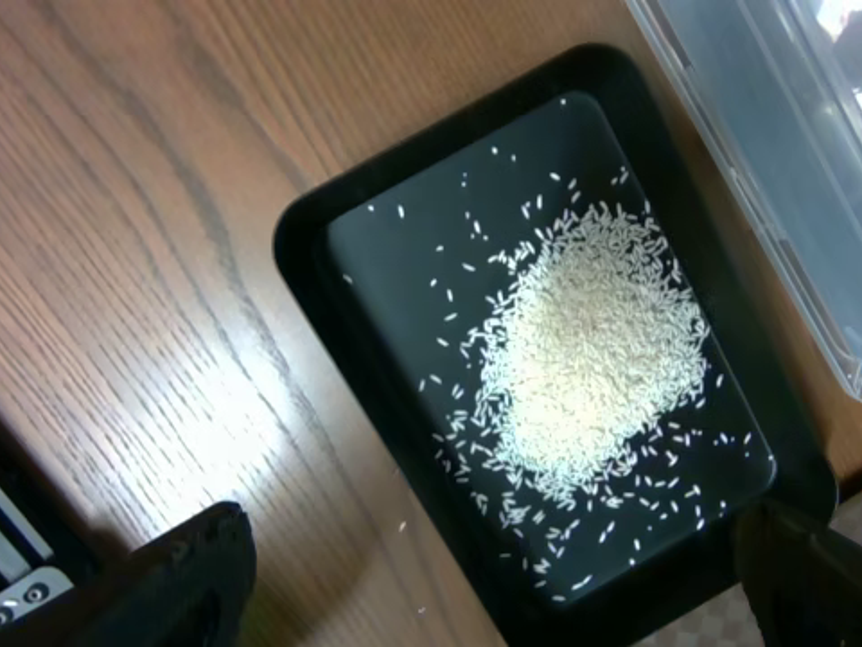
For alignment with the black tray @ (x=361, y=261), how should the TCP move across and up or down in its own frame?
left: 2.6 inches, then down: 1.2 inches
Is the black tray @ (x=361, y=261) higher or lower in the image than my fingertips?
higher
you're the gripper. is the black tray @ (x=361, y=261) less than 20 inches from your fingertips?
yes
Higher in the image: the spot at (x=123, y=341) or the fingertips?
the spot at (x=123, y=341)
